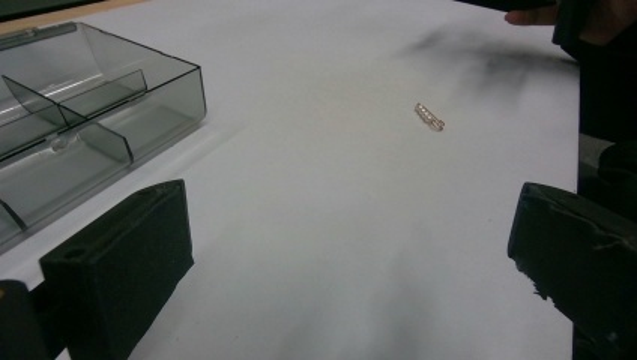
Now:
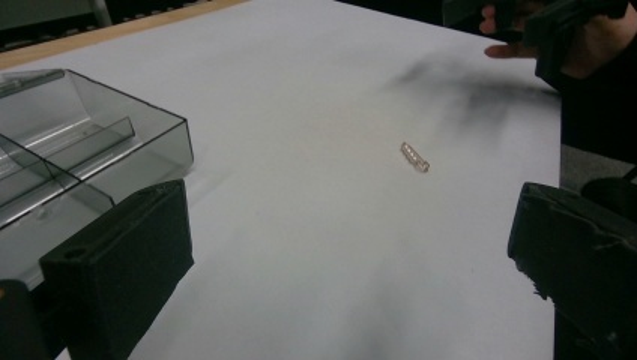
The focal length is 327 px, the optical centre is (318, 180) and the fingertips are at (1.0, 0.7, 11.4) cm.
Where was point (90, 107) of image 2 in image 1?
[104, 65]
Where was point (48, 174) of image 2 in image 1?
[62, 121]
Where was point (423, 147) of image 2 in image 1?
[437, 107]
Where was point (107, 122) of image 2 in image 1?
[119, 75]
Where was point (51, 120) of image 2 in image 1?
[64, 75]
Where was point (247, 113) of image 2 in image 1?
[259, 74]
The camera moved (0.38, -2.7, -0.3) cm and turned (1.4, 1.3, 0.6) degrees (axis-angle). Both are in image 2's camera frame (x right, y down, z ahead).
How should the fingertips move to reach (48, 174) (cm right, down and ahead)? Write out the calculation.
Match in image 1: (62, 121)
Lens distortion: small
With the camera's turn undone = (62, 121) rotated by (-1.4, -1.3, -0.6) degrees = (50, 131)
Parallax in y = 131 − 174 = -43 px
Pixels from centre = 131 − 180 = -49 px
Depth = (focal length × move down − pixels from centre × move ahead) / parallax = (327 × (-2.7) − (-49) × (-0.3)) / (-43) = (-882.9 − 14.7) / (-43) = -897.6 / (-43) = 20.9 cm
Right of the camera = (x − centre x) × depth / focal length = (48 − 318) × 20.9 / 327 = -17.3 cm
Down from the camera = (y − centre y) × depth / focal length = (174 − 180) × 20.9 / 327 = -0.4 cm
Offset = (right, down, depth) − fingertips = (-17.3, -0.4, 20.9) − (1.0, 0.7, 11.4) = (-18.3, -1.1, 9.5) cm
Between the fingers? no
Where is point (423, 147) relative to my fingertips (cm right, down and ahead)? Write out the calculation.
Match in image 1: (437, 107)
Lens distortion: small
With the camera's turn undone = (437, 107) rotated by (-1.4, -1.3, -0.6) degrees = (427, 115)
Parallax in y = 115 − 147 = -32 px
Pixels from centre = 115 − 180 = -65 px
Depth = (focal length × move down − pixels from centre × move ahead) / parallax = (327 × (-2.7) − (-65) × (-0.3)) / (-32) = (-882.9 − 19.5) / (-32) = -902.4 / (-32) = 28.2 cm
Right of the camera = (x − centre x) × depth / focal length = (423 − 318) × 28.2 / 327 = 9.1 cm
Down from the camera = (y − centre y) × depth / focal length = (147 − 180) × 28.2 / 327 = -2.8 cm
Offset = (right, down, depth) − fingertips = (9.1, -2.8, 28.2) − (1.0, 0.7, 11.4) = (8.1, -3.5, 16.8) cm
Between the fingers? no
